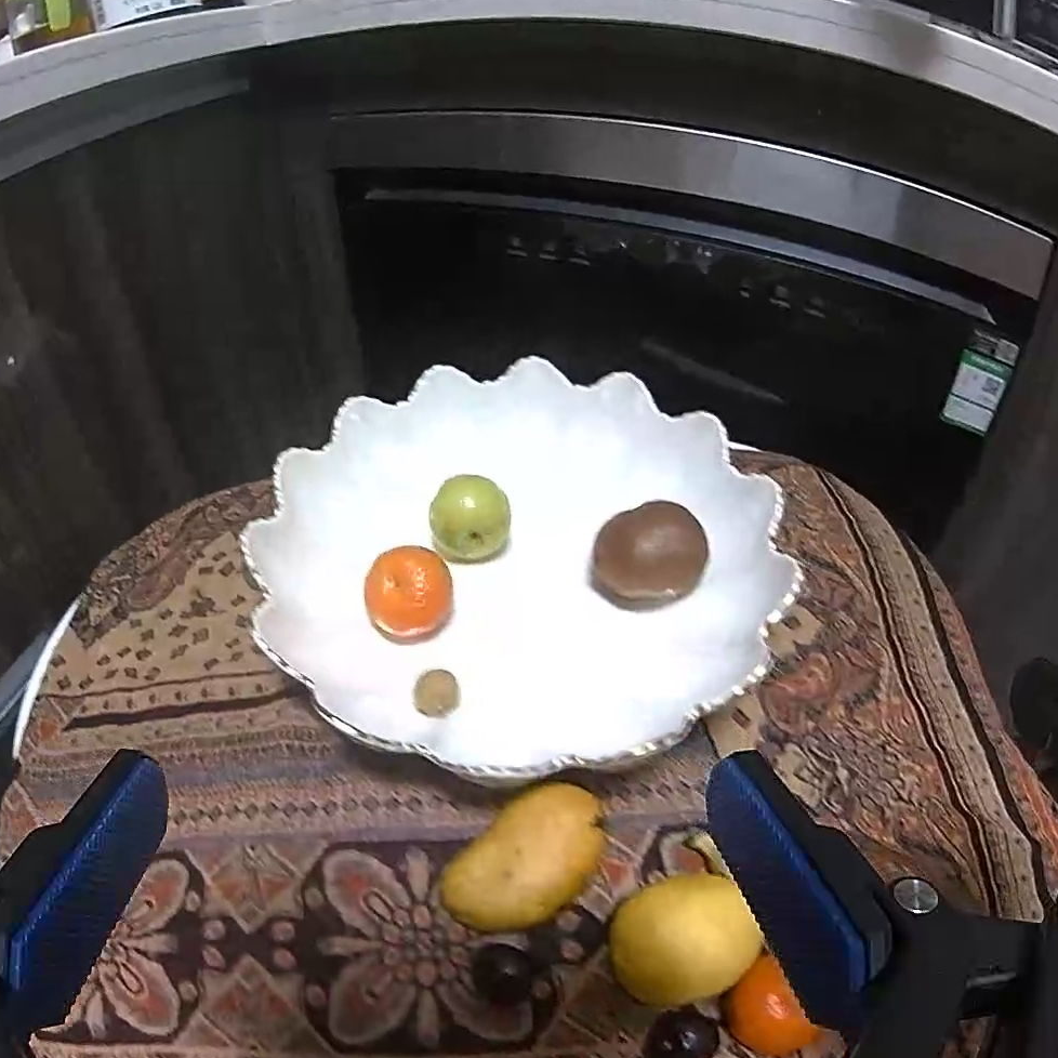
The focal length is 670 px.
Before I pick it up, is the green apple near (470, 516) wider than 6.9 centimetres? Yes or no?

no

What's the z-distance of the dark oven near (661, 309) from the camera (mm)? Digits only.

481

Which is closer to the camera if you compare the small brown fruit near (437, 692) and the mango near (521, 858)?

mango

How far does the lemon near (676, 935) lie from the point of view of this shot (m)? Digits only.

0.21

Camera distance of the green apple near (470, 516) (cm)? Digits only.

37

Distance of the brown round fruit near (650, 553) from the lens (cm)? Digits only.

34

